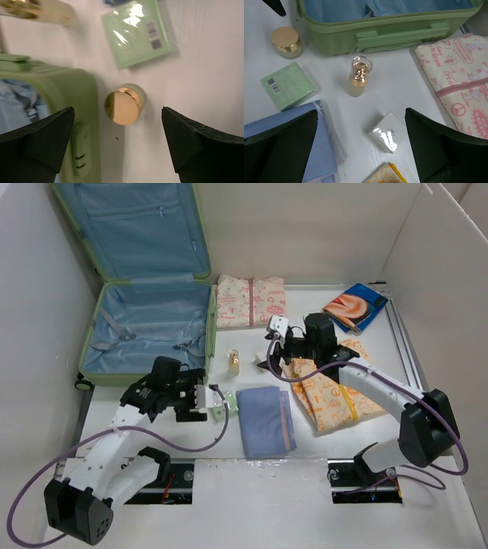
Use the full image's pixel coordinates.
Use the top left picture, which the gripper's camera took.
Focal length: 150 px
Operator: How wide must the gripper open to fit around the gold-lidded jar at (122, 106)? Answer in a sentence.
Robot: Width-wise, the gold-lidded jar at (122, 106) comes in at 5.3 cm.
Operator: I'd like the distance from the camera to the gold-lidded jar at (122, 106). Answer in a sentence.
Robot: Along the camera's viewing axis, the gold-lidded jar at (122, 106) is 21.6 cm out.
